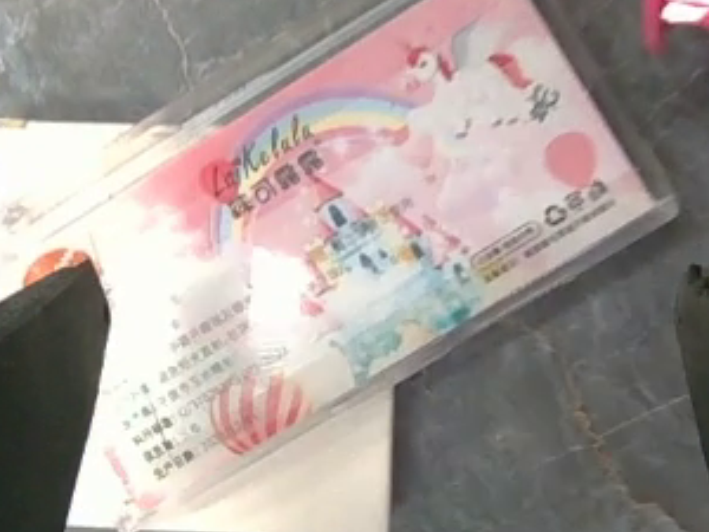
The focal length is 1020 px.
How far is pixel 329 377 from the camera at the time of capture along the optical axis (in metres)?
0.182

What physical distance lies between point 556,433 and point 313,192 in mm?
76

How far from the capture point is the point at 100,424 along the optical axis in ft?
0.614

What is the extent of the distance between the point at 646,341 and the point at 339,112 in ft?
0.266

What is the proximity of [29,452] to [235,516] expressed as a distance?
0.277 feet

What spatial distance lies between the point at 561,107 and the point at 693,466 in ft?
0.280

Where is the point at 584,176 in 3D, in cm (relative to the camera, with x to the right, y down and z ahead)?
(3.9, -1.5, 17.2)

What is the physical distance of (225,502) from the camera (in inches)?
7.89

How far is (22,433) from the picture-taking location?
0.396 ft

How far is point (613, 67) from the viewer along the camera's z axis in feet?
0.645

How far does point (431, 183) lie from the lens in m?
0.174

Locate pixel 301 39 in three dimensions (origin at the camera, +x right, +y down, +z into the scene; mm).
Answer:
(-10, -45, 200)

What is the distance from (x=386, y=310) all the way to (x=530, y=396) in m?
0.047

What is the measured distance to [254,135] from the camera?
17.5 cm

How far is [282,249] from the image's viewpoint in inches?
7.01

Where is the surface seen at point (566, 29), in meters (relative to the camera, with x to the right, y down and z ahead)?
(0.042, -0.046, 0.196)

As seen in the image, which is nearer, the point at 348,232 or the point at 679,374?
the point at 348,232

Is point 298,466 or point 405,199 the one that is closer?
point 405,199

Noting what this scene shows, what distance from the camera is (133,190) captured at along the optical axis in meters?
0.179

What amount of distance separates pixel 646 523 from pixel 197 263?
0.107 m
